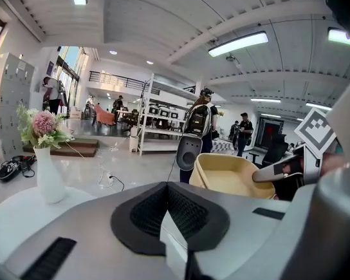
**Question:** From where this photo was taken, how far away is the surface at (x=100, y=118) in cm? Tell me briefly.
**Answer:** It's roughly 247 centimetres from the lens.

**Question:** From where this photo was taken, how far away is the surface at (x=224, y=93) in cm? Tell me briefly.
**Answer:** It's roughly 401 centimetres from the lens.

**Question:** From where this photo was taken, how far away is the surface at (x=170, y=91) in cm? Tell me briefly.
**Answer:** It's roughly 266 centimetres from the lens.

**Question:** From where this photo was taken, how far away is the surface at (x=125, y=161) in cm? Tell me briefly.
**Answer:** It's roughly 178 centimetres from the lens.

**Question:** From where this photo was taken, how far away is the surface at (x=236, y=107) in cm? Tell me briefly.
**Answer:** It's roughly 448 centimetres from the lens.

